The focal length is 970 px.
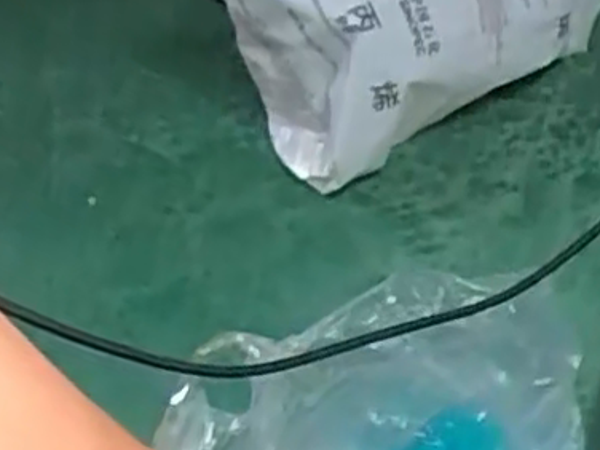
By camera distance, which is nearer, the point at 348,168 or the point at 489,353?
the point at 489,353

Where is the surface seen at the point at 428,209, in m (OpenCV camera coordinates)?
(0.206, -0.024, 1.549)

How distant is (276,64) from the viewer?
5.499ft

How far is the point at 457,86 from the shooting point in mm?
1648

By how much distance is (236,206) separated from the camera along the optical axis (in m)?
1.59

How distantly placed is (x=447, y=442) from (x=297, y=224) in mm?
632

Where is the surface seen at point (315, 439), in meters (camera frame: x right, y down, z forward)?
(0.015, 0.192, 0.887)

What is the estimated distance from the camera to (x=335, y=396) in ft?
2.77

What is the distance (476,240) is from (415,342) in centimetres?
78.6

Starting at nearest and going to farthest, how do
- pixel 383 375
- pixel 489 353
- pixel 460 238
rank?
pixel 489 353
pixel 383 375
pixel 460 238

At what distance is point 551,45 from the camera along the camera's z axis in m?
1.78

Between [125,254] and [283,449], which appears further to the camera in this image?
[125,254]

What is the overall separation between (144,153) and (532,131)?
2.276 ft

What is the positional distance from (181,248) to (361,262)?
303mm

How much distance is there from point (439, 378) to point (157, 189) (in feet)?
3.17

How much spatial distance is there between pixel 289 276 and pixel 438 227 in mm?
257

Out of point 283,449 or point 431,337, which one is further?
point 283,449

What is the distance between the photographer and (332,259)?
1.46 meters

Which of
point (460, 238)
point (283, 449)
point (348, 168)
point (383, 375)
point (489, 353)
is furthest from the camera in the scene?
point (348, 168)

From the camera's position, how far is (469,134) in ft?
5.68

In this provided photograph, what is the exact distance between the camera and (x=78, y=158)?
1748 millimetres

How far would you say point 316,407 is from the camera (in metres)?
0.86

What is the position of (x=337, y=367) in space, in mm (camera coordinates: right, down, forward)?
(32, 119, 821)
